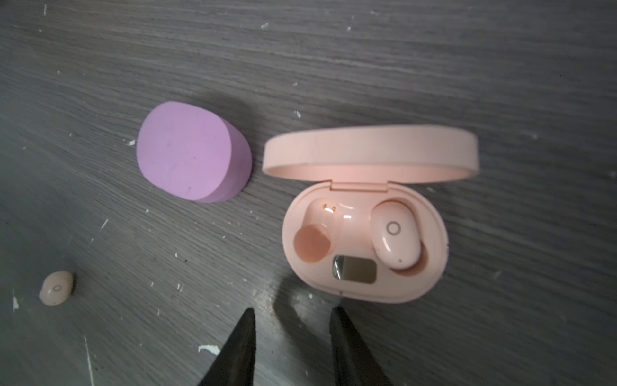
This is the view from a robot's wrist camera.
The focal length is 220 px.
the lilac case @ (193, 160) grip opening	0.040 m
the pink case @ (364, 234) depth (from camera)	0.079 m
the lilac case @ (193, 160) major axis length	0.061 m
camera depth of the lilac case @ (193, 160)	0.097 m
